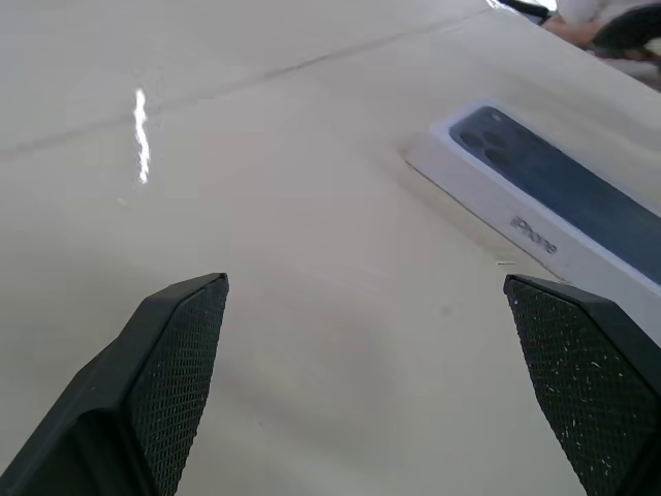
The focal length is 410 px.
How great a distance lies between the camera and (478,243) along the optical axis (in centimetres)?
23.2

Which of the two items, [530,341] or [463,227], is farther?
[463,227]

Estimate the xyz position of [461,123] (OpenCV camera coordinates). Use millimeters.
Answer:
(80, -79, 248)

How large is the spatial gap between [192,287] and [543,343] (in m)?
0.07

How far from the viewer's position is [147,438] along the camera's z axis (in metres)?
0.06

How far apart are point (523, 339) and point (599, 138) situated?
1.201 feet

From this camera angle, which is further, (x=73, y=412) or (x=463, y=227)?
(x=463, y=227)

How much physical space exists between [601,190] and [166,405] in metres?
0.27

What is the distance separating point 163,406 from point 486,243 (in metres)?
0.21

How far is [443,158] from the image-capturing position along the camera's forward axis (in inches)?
9.29

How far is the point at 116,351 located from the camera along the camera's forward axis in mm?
62

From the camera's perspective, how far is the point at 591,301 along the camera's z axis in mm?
76

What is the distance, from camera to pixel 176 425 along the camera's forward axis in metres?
0.07

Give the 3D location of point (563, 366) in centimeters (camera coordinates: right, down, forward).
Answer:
(4.5, 2.2, 7.8)

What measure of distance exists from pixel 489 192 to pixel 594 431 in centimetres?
17.7

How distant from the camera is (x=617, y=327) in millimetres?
69

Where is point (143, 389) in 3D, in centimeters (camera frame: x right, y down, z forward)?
(-2.8, 2.1, 6.0)

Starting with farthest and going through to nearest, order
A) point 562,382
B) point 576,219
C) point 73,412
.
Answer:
point 576,219 → point 562,382 → point 73,412

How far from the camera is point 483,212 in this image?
0.771 ft

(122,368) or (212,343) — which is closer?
(122,368)

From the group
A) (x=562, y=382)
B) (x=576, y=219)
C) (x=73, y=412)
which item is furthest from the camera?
(x=576, y=219)

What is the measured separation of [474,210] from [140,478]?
21.8cm

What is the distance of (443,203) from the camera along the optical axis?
0.804 feet
